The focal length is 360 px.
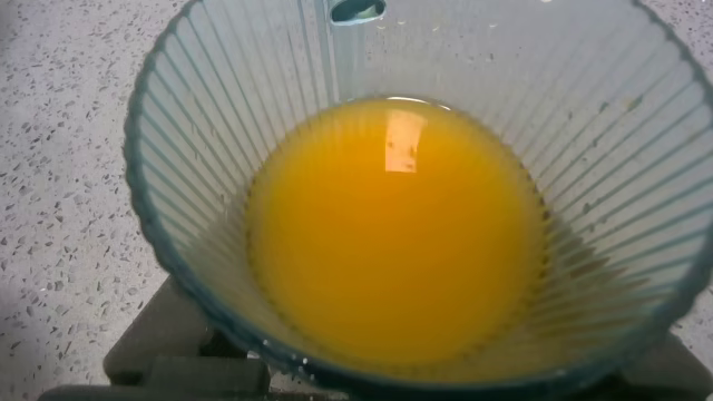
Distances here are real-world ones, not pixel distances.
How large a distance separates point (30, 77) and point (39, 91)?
15 mm

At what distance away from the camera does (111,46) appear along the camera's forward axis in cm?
21.9

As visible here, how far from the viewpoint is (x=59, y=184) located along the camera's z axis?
17.3 centimetres

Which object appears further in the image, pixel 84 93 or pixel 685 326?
pixel 84 93

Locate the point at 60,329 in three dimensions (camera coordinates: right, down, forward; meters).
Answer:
(-0.115, 0.049, 0.141)

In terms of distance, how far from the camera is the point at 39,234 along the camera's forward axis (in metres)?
0.16

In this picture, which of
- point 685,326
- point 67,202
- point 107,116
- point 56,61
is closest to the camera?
point 685,326

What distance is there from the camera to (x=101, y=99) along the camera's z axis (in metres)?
0.20

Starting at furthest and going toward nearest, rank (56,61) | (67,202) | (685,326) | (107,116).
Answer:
(56,61) → (107,116) → (67,202) → (685,326)

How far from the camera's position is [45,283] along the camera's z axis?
15.0 cm

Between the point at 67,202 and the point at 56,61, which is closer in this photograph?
the point at 67,202

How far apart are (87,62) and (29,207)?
97mm

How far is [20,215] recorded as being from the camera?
165 millimetres

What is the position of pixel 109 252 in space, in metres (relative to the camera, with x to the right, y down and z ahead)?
(-0.106, 0.021, 0.156)

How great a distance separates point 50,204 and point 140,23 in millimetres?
131

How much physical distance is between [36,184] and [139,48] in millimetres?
99

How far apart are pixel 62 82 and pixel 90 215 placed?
0.319 feet

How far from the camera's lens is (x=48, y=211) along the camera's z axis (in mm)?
166

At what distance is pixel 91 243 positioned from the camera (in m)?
0.16

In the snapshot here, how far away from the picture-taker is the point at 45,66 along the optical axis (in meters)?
0.21

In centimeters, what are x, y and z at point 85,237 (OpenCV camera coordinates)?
(-11.9, 1.5, 15.9)

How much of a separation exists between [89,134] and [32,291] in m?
0.08
